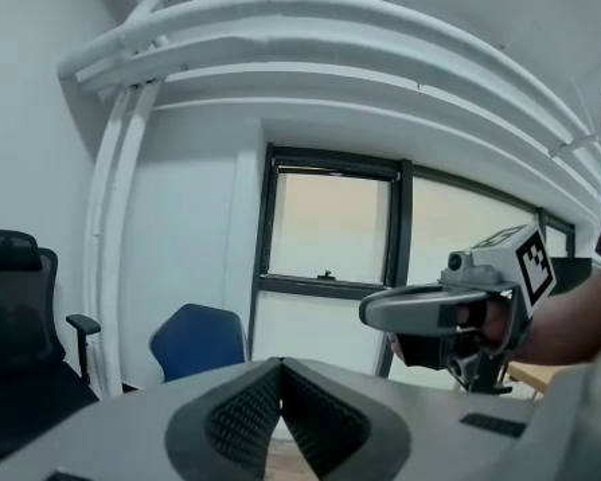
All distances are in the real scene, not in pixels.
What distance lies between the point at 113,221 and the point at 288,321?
1.164m

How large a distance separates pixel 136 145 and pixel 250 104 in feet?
2.197

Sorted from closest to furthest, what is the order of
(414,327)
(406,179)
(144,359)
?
(414,327), (144,359), (406,179)

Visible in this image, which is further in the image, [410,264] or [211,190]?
[410,264]

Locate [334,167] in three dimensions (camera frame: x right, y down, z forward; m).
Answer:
(0.221, -0.474, 1.286)

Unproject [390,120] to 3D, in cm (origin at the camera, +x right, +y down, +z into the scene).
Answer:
(52.3, -68.9, 105.0)

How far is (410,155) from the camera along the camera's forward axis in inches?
48.45

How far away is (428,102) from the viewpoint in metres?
1.004

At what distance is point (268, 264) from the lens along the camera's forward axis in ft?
4.201

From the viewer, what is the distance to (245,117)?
1.029m

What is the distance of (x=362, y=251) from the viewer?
1338mm

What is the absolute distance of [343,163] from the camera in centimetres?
129.0

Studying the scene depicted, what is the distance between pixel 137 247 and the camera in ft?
3.169

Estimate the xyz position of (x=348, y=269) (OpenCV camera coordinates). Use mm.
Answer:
(322, 189, 1328)

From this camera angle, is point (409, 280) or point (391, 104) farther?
point (409, 280)

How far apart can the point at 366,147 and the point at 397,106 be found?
0.309m

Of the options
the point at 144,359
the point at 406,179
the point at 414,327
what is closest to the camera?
the point at 414,327

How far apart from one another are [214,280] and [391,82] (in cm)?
142.8

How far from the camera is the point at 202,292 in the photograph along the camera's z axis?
3.129 ft

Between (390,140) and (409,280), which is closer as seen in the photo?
(390,140)

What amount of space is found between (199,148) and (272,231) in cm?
67.2

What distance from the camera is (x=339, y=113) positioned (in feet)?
3.408

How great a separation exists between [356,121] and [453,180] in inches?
35.59
